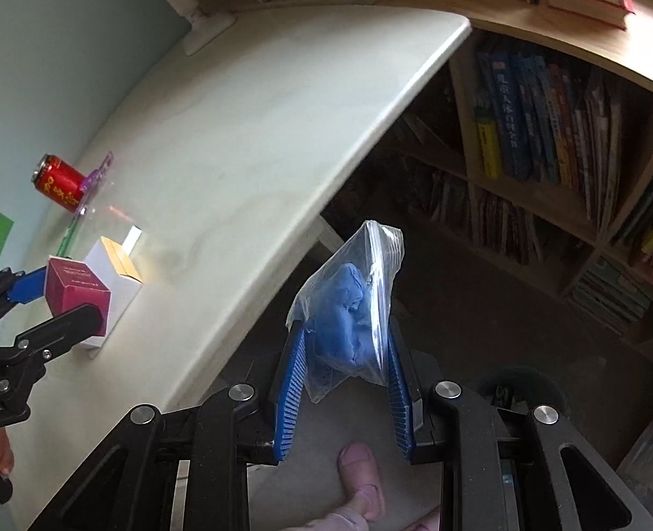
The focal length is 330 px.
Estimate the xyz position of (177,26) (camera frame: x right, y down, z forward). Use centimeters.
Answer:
(-38.2, -58.4, 59.3)

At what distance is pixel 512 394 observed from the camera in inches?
26.39

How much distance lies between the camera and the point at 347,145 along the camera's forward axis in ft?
0.81

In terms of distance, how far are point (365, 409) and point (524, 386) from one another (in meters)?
0.46

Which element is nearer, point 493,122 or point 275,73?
point 275,73

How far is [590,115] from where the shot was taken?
11.36 inches

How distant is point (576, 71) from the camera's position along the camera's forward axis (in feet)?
0.98

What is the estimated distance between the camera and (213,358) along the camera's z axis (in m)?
0.25

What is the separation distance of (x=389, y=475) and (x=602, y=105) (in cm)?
98.5

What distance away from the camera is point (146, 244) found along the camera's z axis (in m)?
0.31

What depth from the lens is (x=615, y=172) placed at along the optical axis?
30.3 centimetres

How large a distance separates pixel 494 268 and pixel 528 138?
0.51m

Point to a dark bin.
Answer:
[522,388]

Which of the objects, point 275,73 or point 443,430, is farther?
point 275,73

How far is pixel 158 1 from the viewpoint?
517 mm

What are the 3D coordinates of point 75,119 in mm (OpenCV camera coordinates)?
(-603, -333, 551)

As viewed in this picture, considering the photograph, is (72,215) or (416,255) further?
(416,255)

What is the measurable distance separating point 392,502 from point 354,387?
386mm
